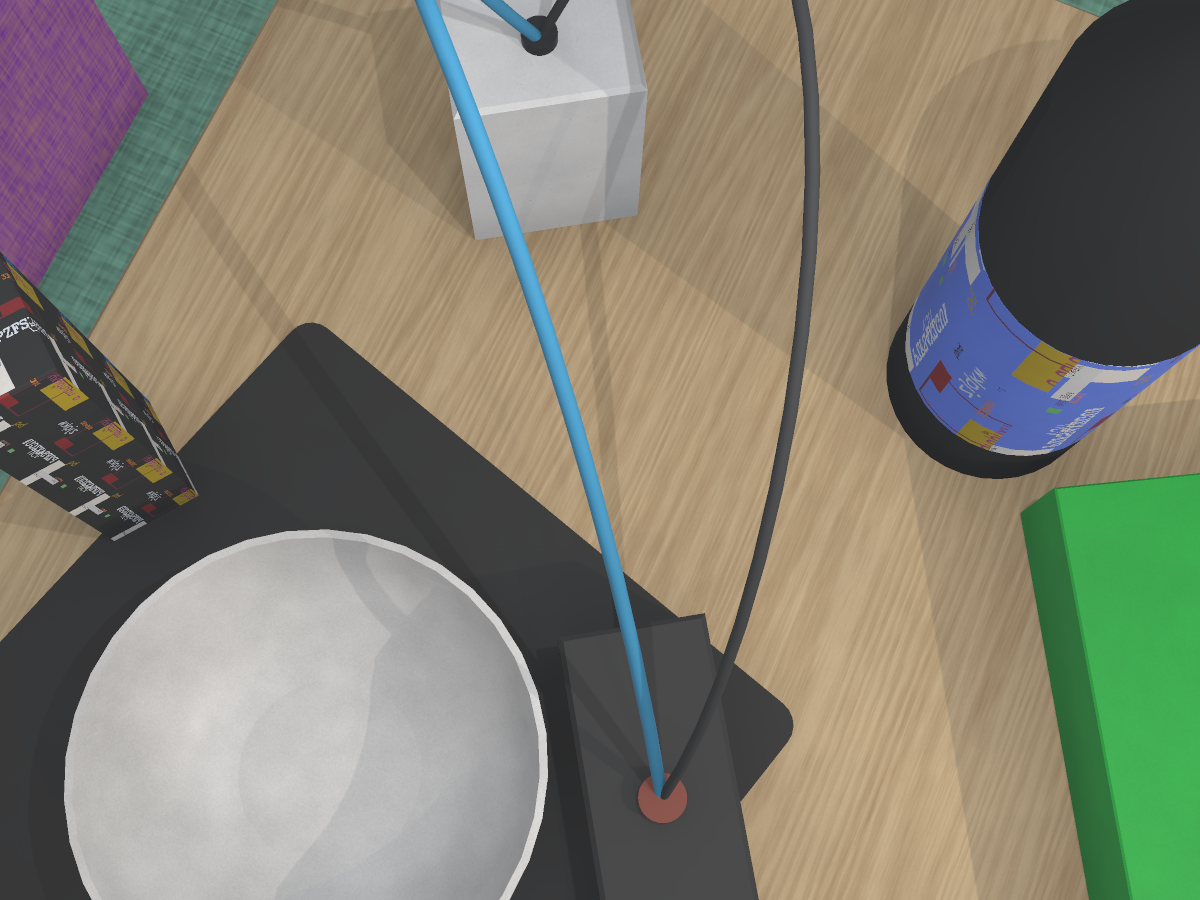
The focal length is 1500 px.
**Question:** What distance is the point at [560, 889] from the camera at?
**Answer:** Maybe 23.1 in.

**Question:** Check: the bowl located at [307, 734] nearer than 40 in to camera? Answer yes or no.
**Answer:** Yes

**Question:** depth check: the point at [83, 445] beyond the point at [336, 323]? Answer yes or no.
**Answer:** No

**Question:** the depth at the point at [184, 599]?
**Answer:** Depth: 22.4 in.

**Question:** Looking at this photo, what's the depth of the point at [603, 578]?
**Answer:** 24.3 in from the camera.

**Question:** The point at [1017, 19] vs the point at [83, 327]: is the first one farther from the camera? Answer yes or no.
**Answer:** No

